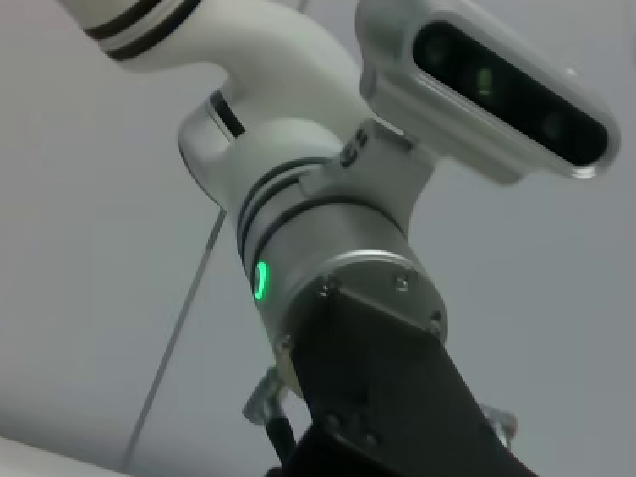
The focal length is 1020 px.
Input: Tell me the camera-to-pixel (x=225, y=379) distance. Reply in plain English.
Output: 78.7cm.
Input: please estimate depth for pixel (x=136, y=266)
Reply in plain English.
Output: 76.6cm or so.
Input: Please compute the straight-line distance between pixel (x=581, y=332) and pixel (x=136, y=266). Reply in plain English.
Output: About 35.8cm, straight-line.
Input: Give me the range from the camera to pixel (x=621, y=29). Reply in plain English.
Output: Close to 79.4cm.
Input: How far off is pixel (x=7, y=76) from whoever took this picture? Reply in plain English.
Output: It's roughly 73.6cm from the lens.
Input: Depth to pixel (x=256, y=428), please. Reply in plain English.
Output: Around 79.5cm.
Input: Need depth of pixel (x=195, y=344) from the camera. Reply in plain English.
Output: It's about 78.0cm away.
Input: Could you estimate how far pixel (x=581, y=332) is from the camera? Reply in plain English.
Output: 82.4cm, roughly.
